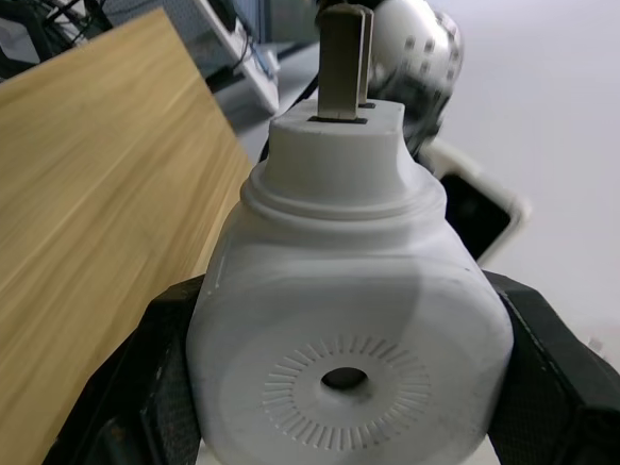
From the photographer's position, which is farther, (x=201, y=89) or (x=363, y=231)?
(x=201, y=89)

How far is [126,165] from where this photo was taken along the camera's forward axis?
392mm

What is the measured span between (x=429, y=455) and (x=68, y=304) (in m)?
0.294

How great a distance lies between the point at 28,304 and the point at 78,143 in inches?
5.62

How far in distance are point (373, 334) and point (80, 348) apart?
29.7 centimetres

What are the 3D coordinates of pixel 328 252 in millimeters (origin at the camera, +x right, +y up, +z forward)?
(3, -3, 67)

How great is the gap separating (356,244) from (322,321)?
14 mm

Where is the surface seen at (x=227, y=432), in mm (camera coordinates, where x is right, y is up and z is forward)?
(-15, -37, 76)

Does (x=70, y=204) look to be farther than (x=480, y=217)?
Yes

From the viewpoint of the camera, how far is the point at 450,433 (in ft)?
0.255

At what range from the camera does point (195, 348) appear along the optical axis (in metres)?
0.069

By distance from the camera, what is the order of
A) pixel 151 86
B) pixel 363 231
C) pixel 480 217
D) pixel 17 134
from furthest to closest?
pixel 151 86 > pixel 17 134 > pixel 480 217 > pixel 363 231

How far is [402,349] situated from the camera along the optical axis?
0.230 ft

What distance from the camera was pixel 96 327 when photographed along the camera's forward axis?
31.5 cm

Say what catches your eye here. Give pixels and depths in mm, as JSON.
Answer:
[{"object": "heater", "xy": [351, 346], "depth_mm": 70}]

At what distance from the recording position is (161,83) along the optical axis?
48.4 cm

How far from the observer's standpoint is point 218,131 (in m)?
0.611

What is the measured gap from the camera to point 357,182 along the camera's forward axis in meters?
0.066
